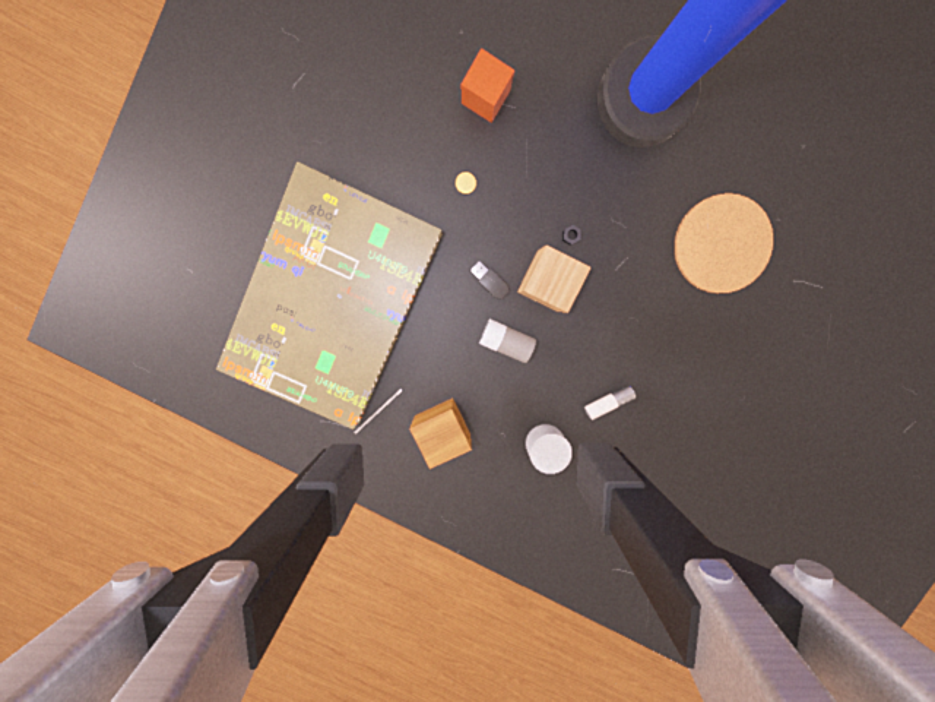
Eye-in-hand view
- the battery at pixel (507, 341) distance (gripper tips): 10.9 inches
- the cylinder at pixel (548, 449) camera distance: 15.7 inches
- TCP lateral offset to the cylinder at pixel (548, 449): right by 3.1 inches
- the plug at pixel (491, 281) alignment move from the gripper axis: right by 0.9 inches; up by 2.0 inches
